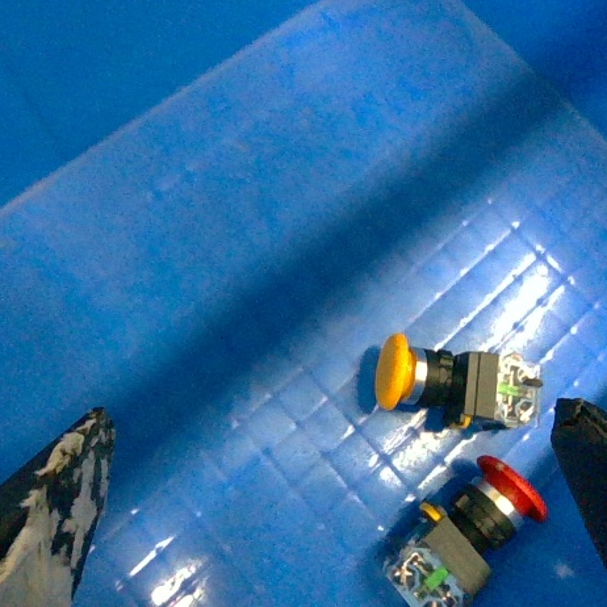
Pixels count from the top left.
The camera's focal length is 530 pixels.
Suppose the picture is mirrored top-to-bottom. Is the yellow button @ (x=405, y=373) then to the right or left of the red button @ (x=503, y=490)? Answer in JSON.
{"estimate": "left"}

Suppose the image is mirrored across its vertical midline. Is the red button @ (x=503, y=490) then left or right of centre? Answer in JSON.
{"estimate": "left"}

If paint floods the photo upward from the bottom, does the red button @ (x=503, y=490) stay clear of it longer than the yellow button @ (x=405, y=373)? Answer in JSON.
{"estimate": "no"}

